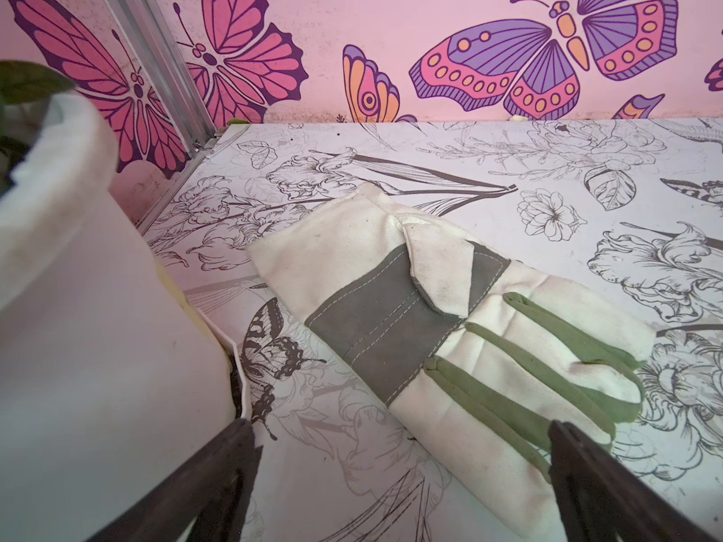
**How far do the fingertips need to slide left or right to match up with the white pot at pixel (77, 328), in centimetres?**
Best guess: 9 cm to the left.

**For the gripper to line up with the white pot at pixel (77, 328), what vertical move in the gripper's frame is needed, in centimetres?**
It's 4 cm up.

